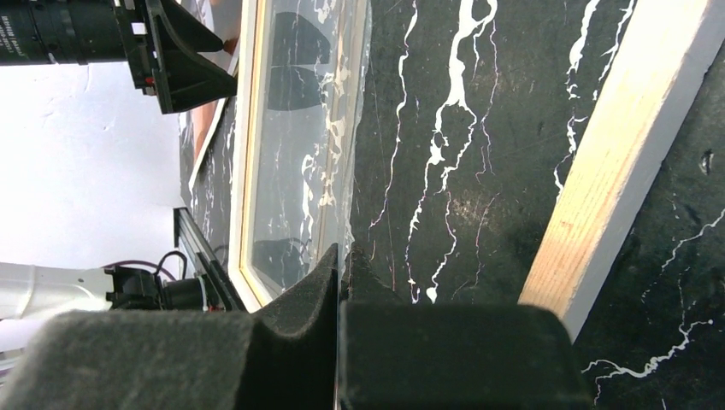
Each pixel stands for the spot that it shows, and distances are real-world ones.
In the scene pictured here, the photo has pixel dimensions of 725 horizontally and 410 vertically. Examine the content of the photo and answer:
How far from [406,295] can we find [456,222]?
55 mm

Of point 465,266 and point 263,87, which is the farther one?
point 263,87

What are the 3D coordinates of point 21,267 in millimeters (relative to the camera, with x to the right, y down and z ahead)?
(-413, 71, 443)

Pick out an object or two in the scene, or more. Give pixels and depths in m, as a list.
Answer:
- thin pane (298, 128): 0.296 m

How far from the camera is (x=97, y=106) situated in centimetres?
68.0

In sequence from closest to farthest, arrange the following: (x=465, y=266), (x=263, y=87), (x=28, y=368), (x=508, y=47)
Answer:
(x=28, y=368), (x=508, y=47), (x=465, y=266), (x=263, y=87)

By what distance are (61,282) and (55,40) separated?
30.5 cm

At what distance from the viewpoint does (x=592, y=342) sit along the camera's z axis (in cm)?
12.5

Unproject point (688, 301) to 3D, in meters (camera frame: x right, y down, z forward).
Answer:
(0.092, 0.026, 0.103)

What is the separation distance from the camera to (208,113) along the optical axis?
0.517 meters

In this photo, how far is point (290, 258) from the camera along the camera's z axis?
32.6cm

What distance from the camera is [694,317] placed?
0.102 m

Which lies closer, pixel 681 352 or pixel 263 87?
pixel 681 352

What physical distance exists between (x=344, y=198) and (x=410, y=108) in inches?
3.16

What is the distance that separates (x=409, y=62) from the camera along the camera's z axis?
0.616 ft

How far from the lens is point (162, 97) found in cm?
33.7

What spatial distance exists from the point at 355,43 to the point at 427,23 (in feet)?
0.203

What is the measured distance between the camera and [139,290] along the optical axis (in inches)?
20.24
